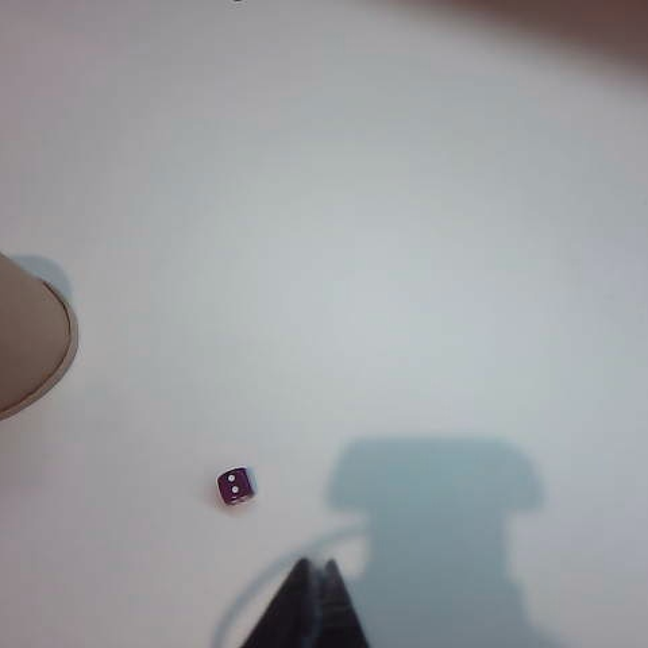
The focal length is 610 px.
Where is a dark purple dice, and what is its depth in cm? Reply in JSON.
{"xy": [235, 485], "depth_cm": 25.4}
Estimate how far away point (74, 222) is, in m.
0.315
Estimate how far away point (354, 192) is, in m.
0.328
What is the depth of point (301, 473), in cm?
26.7
